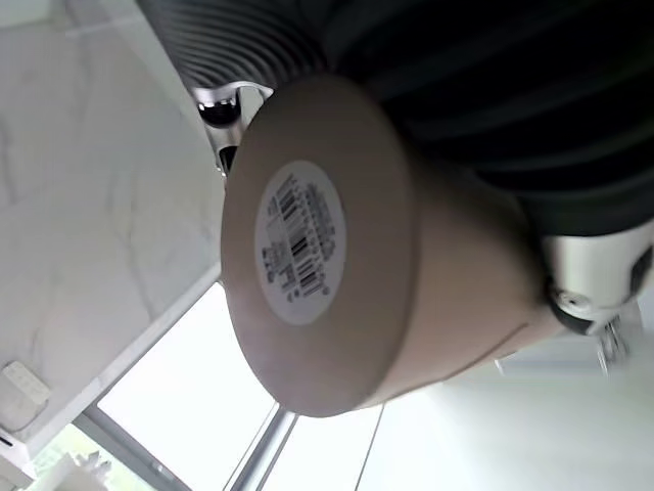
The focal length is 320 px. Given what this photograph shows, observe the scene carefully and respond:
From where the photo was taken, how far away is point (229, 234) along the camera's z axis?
105mm

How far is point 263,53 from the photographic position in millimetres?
73

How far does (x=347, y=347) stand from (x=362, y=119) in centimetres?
5.0

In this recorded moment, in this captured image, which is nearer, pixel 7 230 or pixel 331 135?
pixel 331 135

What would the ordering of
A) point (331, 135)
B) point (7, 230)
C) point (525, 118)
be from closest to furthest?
point (525, 118), point (331, 135), point (7, 230)

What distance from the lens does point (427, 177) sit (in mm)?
62

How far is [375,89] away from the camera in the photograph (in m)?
0.06

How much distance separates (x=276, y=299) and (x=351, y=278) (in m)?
0.03

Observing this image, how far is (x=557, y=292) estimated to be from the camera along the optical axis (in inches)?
3.43

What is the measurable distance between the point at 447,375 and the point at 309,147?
71mm

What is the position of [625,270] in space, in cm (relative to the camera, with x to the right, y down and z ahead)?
(6.6, 0.1, 7.2)

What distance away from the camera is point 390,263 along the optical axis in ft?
0.21

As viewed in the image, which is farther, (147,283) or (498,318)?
(147,283)

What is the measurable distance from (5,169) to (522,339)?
1277 millimetres

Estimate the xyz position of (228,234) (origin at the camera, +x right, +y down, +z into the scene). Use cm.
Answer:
(-3.5, -1.0, 10.5)

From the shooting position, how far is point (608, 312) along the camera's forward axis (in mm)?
85

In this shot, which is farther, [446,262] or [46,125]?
[46,125]

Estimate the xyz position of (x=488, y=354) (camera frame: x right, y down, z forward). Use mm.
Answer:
(45, 26, 94)

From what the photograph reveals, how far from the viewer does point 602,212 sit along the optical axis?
63 millimetres

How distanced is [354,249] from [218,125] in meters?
0.07

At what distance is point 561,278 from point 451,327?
1.39 inches

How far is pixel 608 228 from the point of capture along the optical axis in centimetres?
6.5

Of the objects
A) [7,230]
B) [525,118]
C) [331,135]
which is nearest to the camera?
[525,118]
